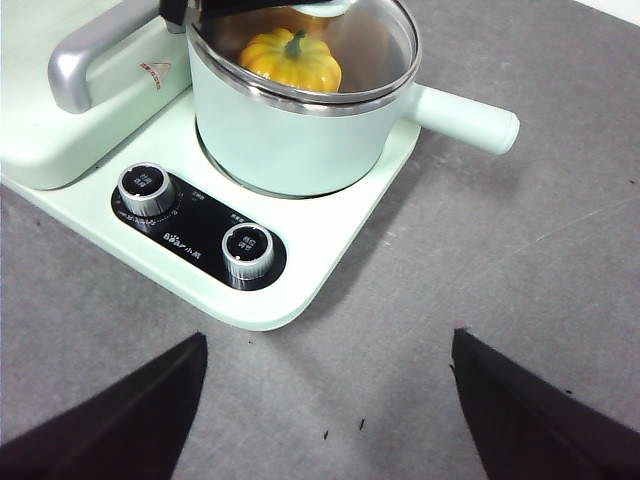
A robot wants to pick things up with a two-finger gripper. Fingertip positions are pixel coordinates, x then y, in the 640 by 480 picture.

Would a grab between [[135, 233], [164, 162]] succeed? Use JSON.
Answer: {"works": false, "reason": "blocked"}

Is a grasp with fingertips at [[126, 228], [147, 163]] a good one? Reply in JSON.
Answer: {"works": true}

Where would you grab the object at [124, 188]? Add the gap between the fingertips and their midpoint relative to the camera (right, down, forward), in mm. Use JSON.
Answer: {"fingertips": [[111, 180], [175, 221]], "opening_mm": 58, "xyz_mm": [-129, -26, 315]}

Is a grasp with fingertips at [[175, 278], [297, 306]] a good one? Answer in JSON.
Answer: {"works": false, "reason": "misses"}

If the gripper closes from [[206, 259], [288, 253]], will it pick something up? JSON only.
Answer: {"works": true}

